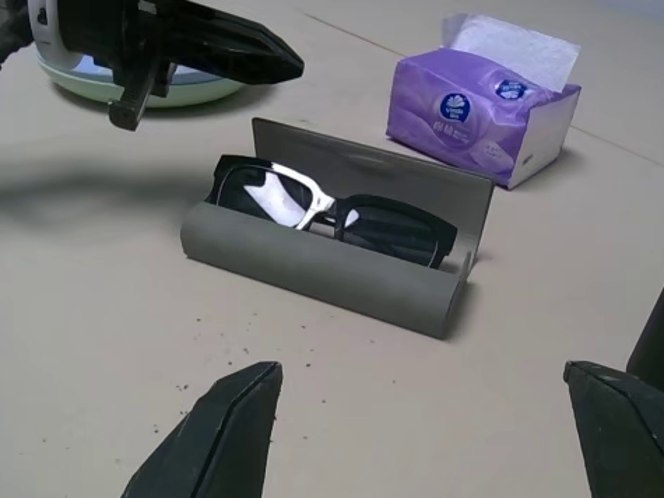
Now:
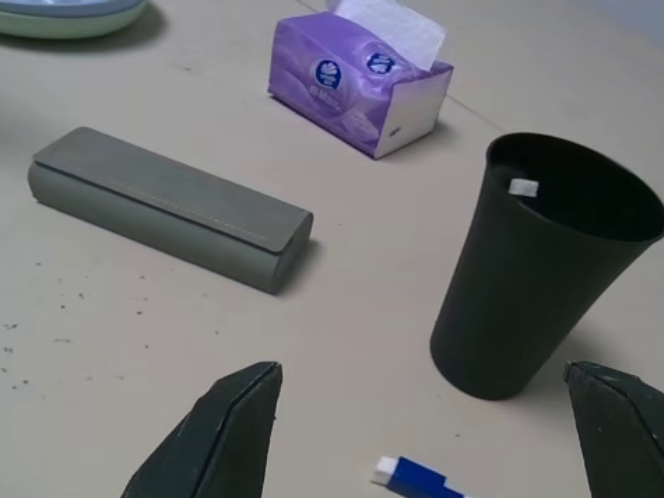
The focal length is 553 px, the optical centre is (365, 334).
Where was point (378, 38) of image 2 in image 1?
[502, 66]
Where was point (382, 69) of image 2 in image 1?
[514, 95]
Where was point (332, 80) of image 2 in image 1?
[459, 113]
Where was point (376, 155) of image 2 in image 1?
[510, 186]
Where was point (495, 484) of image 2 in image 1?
out of view
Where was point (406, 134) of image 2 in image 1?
[536, 162]
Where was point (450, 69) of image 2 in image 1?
[578, 89]
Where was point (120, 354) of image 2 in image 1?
[299, 413]
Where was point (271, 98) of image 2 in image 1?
[391, 140]
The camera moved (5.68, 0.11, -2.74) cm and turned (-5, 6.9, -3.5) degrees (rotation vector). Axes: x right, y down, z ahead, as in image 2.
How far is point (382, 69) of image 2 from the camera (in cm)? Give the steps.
Same point in image 1: (514, 95)
Lens distortion: small
Without the rotation = (514, 95) rotated by (5, -6.9, 3.5) degrees = (465, 51)
Parallax in x = 465 − 382 = 83 px
Pixels from centre = 465 − 365 = 100 px
Depth = (focal length × move right − pixels from centre × move ahead) ÷ parallax = (553 × 5.68 − 100 × (-2.74)) ÷ 83 = (3141.04 − (-274)) ÷ 83 = 3415.04 ÷ 83 = 41.1 cm
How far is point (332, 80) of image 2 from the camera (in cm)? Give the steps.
Same point in image 1: (459, 113)
Lens distortion: small
Without the rotation = (459, 113) rotated by (5, -6.9, 3.5) degrees = (409, 63)
Parallax in x = 409 − 332 = 77 px
Pixels from centre = 409 − 365 = 44 px
Depth = (focal length × move right − pixels from centre × move ahead) ÷ parallax = (553 × 5.68 − 44 × (-2.74)) ÷ 77 = (3141.04 − (-120.56)) ÷ 77 = 3261.6 ÷ 77 = 42.4 cm
